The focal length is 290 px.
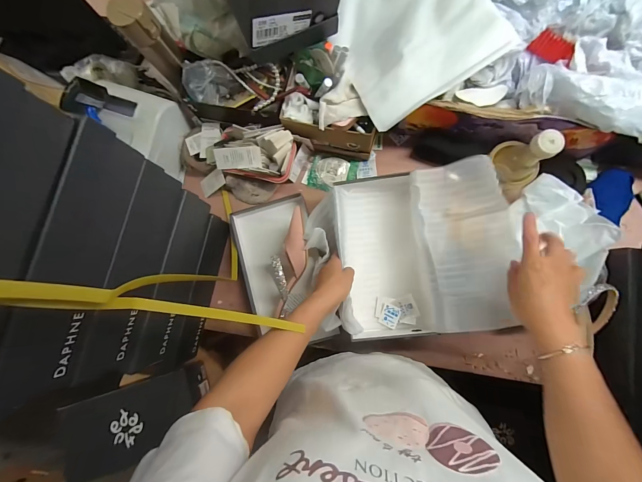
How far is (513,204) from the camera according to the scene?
58.3cm

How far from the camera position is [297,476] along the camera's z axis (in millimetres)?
204

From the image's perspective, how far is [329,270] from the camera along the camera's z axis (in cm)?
51.6

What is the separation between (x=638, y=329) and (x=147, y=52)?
96.8 cm

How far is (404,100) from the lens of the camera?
0.49m

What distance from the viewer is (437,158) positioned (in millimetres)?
642

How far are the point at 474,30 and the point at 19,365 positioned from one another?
70.5cm

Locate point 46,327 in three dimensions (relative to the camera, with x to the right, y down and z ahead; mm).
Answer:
(-287, 90, 308)

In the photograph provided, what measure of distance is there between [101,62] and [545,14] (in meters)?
0.84

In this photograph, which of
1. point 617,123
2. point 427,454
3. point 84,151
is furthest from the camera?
point 617,123

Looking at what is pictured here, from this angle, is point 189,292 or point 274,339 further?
point 189,292

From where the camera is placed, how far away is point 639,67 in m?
0.47

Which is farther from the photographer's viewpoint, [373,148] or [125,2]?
[373,148]

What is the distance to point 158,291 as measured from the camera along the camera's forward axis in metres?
0.48

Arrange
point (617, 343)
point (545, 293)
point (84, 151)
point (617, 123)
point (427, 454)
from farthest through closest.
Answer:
point (617, 343) → point (617, 123) → point (545, 293) → point (84, 151) → point (427, 454)

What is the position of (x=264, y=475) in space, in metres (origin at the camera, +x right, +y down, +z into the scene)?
(-0.041, 0.170, 0.215)

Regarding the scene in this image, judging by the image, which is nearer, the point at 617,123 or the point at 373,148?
the point at 617,123

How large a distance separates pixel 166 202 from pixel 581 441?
597 mm

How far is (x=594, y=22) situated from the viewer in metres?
0.47

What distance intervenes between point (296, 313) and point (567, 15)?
649 mm

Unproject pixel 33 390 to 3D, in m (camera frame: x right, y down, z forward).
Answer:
(-0.303, 0.157, 0.311)

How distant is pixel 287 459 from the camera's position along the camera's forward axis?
8.69 inches

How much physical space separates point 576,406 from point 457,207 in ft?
0.97
